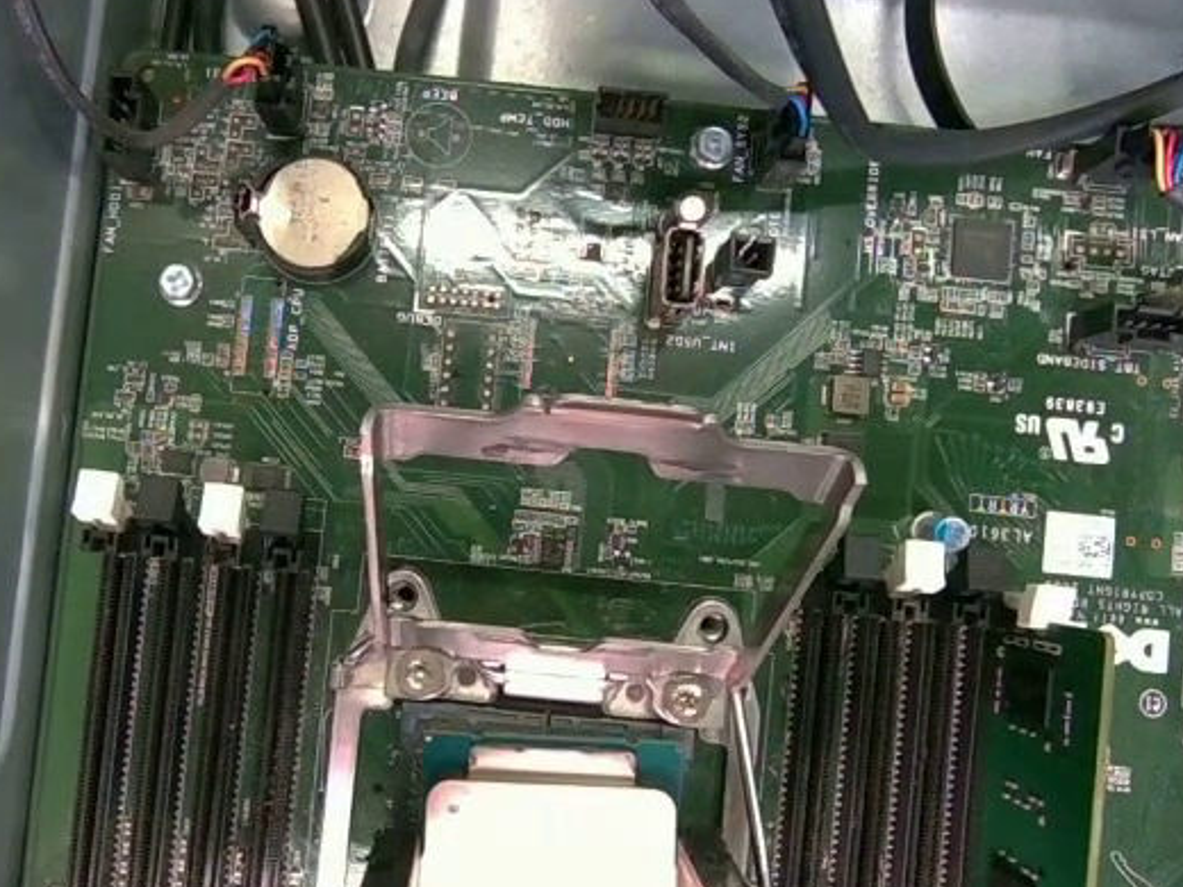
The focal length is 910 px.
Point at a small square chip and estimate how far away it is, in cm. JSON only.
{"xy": [979, 242], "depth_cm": 16.6}
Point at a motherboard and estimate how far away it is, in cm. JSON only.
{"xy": [988, 699], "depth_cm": 15.6}
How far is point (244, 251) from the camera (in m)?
0.164
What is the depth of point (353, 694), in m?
0.159
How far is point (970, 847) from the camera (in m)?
0.156
